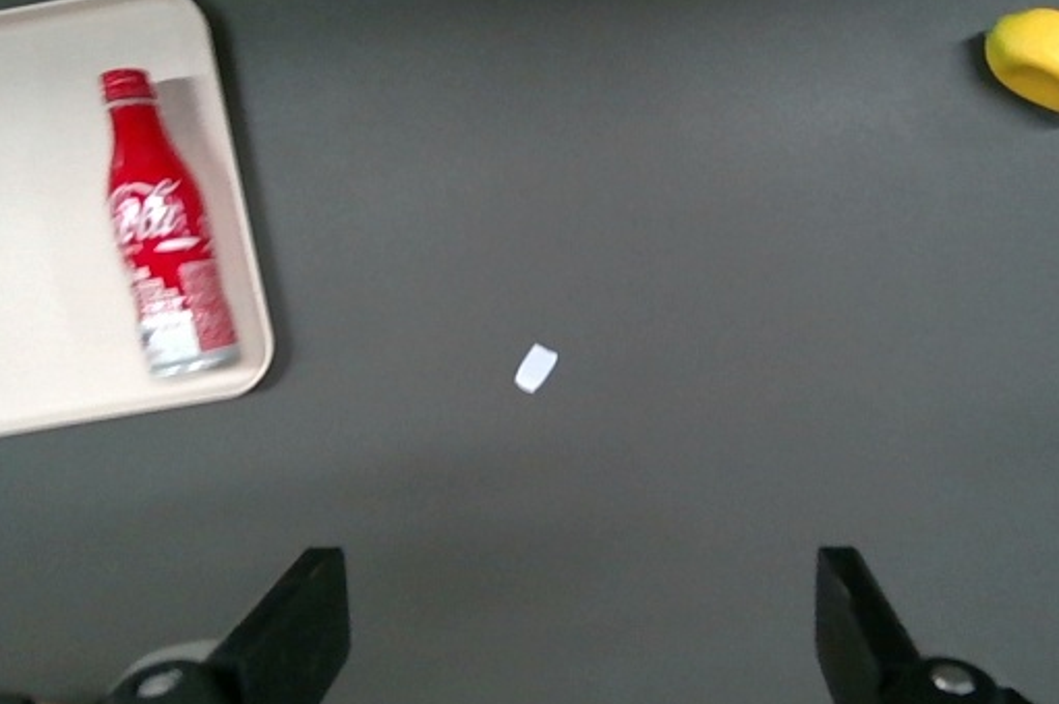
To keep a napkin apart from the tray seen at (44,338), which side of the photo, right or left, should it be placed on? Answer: Right
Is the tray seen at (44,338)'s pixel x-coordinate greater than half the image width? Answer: No
